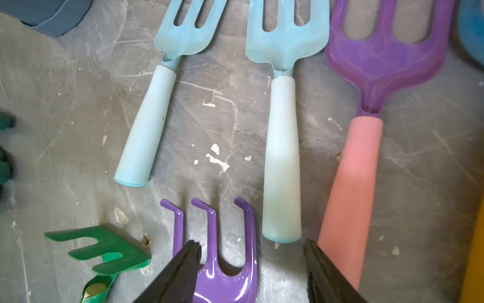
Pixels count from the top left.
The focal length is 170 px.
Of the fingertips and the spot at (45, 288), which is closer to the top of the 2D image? The fingertips.
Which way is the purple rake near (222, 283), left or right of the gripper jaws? Left.
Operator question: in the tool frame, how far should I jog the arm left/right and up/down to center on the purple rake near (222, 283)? 19 millimetres to the left, 52 millimetres down.
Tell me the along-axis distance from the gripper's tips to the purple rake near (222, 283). 11 millimetres.
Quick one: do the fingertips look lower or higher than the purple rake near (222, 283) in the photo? Higher.
